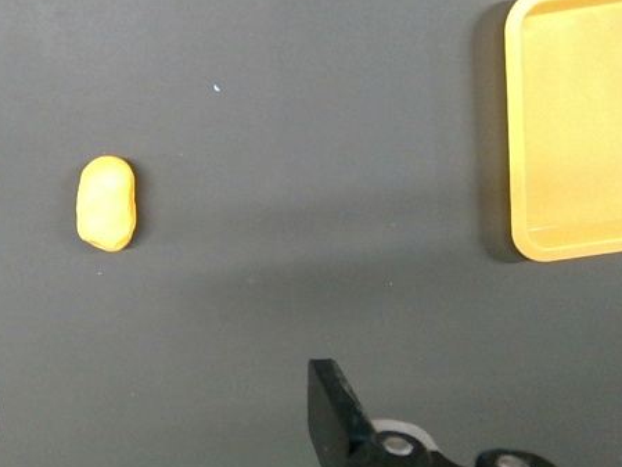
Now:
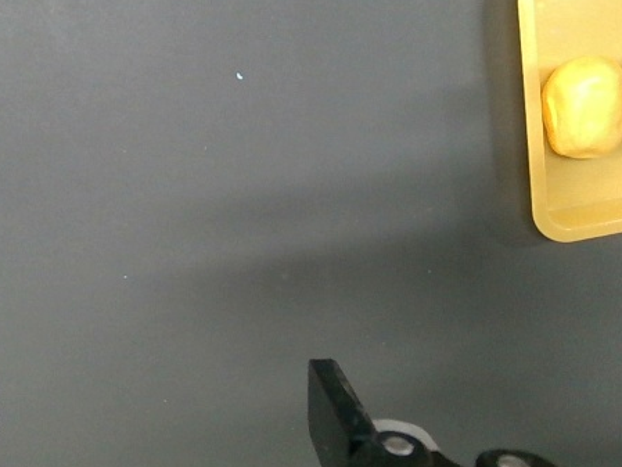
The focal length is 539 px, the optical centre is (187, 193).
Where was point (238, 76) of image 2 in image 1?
[216, 88]
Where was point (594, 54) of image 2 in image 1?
[578, 82]
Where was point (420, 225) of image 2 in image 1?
[397, 243]
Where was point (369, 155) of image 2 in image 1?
[348, 172]
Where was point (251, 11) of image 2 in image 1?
[236, 25]
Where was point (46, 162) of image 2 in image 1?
[31, 164]
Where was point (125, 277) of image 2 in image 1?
[103, 280]
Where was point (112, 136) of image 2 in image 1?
[96, 141]
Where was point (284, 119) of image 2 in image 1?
[265, 133]
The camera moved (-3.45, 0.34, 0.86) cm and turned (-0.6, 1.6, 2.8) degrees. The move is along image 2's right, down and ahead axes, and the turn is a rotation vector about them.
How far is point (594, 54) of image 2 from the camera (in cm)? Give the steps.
Same point in image 1: (578, 82)
Lens distortion: small
Without the rotation = (578, 82) rotated by (0.6, -1.6, -2.8) degrees = (550, 60)
Shift in x = 550 − 594 = -44 px
Pixels from centre = 550 − 187 = 363 px
Depth = (focal length × move right − pixels from centre × move ahead) / shift = (539 × (-3.45) − 363 × 0.86) / (-44) = (-1859.55 − 312.18) / (-44) = -2171.73 / (-44) = 49.4 cm
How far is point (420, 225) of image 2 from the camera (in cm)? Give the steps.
Same point in image 1: (397, 243)
Lens distortion: small
Without the rotation = (397, 243) rotated by (0.6, -1.6, -2.8) degrees = (382, 227)
Shift in x = 382 − 420 = -38 px
Pixels from centre = 382 − 187 = 195 px
Depth = (focal length × move right − pixels from centre × move ahead) / shift = (539 × (-3.45) − 195 × 0.86) / (-38) = (-1859.55 − 167.7) / (-38) = -2027.25 / (-38) = 53.3 cm
